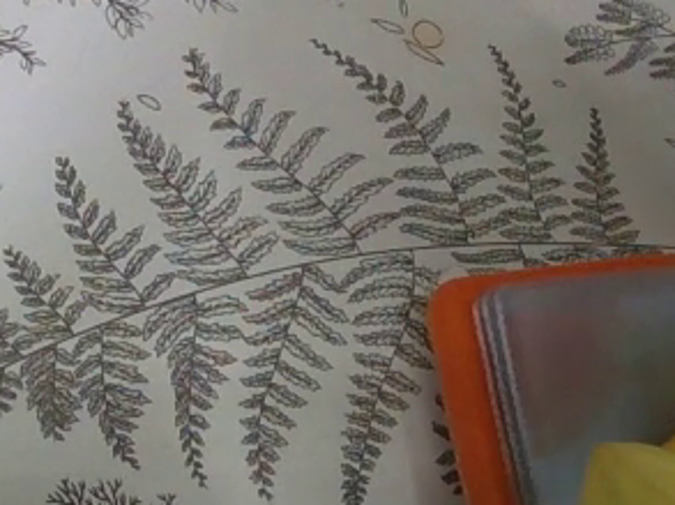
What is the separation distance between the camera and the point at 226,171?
0.187 metres

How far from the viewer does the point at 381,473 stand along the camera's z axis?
18.0 centimetres

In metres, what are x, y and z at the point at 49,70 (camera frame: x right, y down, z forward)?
(-0.060, -0.038, 0.181)

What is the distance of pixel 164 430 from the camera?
17.0cm

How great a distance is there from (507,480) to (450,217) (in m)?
0.056

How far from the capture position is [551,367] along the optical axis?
18.0 centimetres

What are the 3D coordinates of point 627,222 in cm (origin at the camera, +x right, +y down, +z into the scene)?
(6.5, -0.7, 21.2)

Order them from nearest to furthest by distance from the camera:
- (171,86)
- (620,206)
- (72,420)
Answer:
(72,420), (171,86), (620,206)

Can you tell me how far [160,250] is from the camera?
178 mm

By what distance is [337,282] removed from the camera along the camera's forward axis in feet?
0.616

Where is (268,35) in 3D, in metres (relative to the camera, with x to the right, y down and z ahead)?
(-0.016, -0.049, 0.198)

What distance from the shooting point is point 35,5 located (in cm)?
18.3

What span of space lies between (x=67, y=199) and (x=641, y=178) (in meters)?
0.131

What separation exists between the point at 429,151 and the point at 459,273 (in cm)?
2.8

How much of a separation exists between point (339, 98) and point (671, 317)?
8.2 centimetres

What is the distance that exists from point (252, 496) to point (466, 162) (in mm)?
86

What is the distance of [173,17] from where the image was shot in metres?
0.192

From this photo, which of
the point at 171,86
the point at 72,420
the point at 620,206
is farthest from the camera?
the point at 620,206

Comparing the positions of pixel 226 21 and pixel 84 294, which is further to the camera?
pixel 226 21

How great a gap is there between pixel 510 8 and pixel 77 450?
14.2cm

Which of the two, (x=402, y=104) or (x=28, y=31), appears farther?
(x=402, y=104)

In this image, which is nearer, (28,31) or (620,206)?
(28,31)

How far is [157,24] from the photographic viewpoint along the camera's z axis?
0.191 m
